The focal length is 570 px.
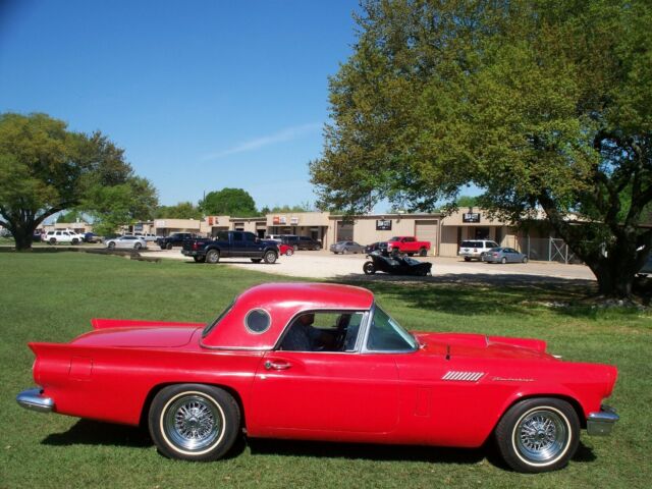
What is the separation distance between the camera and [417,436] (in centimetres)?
409

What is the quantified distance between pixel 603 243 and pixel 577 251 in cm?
131

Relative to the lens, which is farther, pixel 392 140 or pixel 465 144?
pixel 392 140

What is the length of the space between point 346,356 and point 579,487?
6.09 ft

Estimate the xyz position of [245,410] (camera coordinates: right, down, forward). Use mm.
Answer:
(-582, 1190, 4082)

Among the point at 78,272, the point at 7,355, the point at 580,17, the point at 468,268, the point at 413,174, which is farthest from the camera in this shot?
the point at 468,268

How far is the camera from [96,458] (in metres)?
4.20

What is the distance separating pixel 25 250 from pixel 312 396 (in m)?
49.9

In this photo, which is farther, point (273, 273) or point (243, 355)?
point (273, 273)

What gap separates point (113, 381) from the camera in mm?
4121

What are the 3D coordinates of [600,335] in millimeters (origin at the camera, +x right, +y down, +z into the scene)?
(5186, 1722, 10727)

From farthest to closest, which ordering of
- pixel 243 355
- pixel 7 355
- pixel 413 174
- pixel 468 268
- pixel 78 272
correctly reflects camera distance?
pixel 468 268
pixel 78 272
pixel 413 174
pixel 7 355
pixel 243 355

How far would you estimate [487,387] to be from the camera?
13.5 feet

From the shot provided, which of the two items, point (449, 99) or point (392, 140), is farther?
point (392, 140)

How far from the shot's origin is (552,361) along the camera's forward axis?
445cm

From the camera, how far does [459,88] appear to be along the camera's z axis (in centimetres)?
1452

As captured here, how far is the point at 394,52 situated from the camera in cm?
1991

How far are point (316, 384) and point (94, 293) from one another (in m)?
12.4

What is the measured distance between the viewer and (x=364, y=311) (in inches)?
173

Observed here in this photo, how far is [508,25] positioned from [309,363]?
14.6m

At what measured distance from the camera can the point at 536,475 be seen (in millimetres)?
4176

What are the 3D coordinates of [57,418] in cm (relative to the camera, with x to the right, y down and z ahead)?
(-238, 154, 504)

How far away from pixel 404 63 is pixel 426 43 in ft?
3.15
